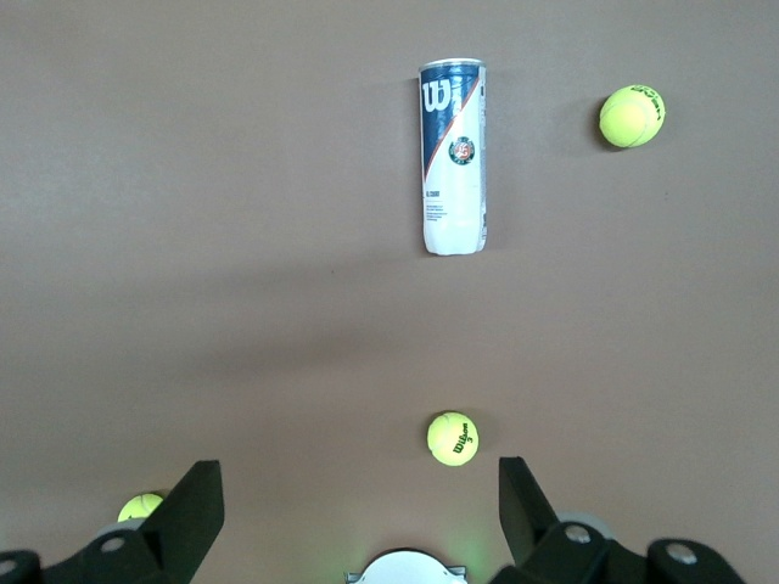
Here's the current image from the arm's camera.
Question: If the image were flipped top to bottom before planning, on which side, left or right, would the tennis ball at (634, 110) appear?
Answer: right

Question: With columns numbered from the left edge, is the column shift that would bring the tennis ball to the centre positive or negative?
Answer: negative

